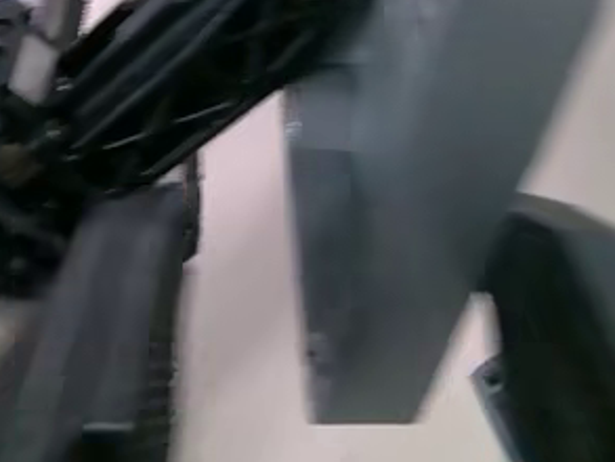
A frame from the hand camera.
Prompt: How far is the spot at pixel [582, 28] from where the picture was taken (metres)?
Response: That's 0.079 metres.

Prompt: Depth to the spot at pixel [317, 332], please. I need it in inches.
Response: 4.7 inches, roughly.

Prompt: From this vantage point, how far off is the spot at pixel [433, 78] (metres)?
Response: The camera is 0.082 metres from the spot at pixel [433, 78].

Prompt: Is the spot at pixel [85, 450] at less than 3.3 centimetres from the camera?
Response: nope

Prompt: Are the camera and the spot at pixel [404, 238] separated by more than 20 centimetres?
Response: nope

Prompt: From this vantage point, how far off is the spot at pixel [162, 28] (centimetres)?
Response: I'd estimate 13.2 centimetres.

